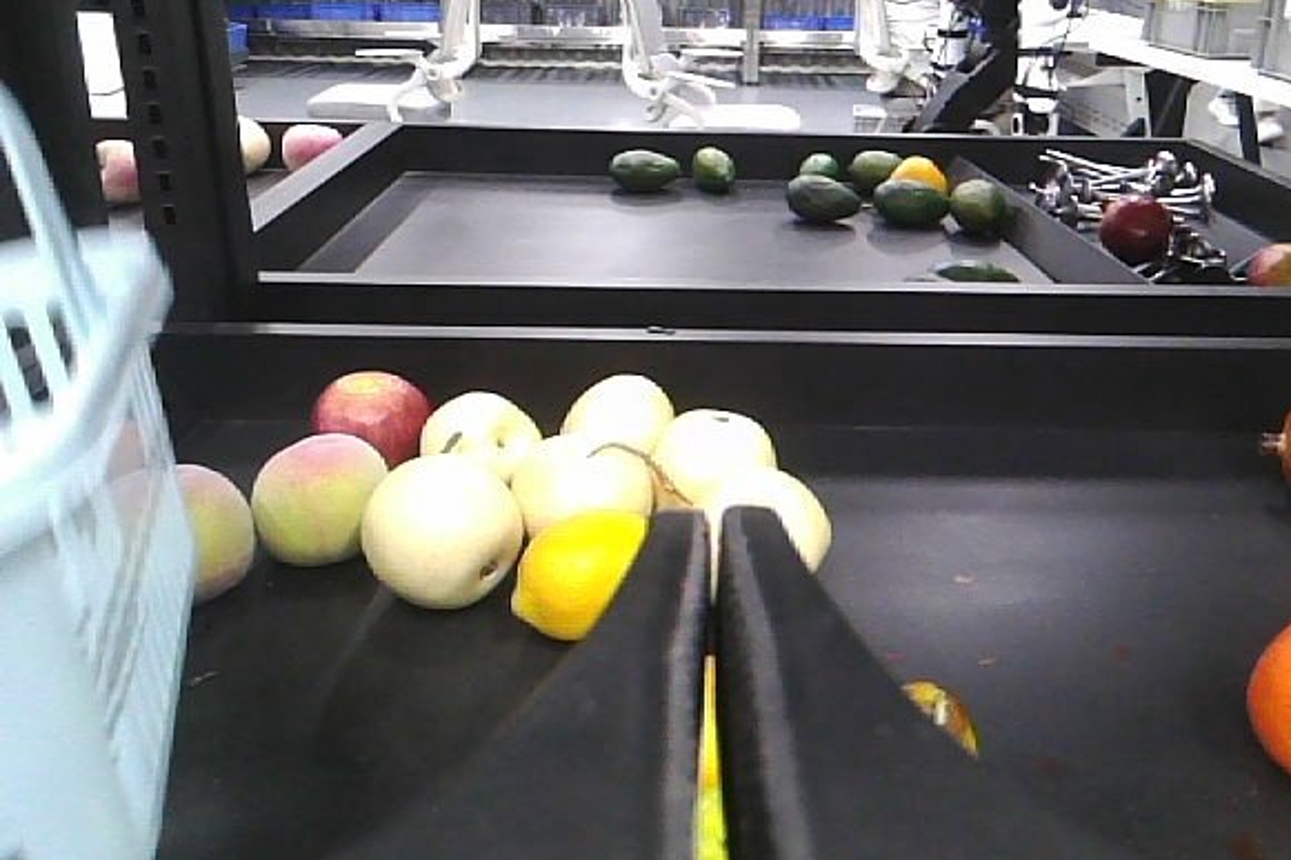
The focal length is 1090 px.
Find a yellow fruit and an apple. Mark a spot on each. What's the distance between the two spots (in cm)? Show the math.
Yellow fruit: at (574, 565), depth ≈ 56.2 cm
Apple: at (314, 487), depth ≈ 63.1 cm
Offset in the image plane ≈ 15.9 cm
Depth offset = 63.1 - 56.2 = 6.9 cm
Straight-line distance = √(offset in the image plane² + depth offset²) = √(15.9² + 6.9²) = 17.3 cm
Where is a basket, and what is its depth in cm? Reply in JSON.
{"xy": [96, 536], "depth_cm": 35.8}
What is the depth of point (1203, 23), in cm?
264.1
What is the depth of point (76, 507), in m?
0.33
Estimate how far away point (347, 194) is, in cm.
131.1
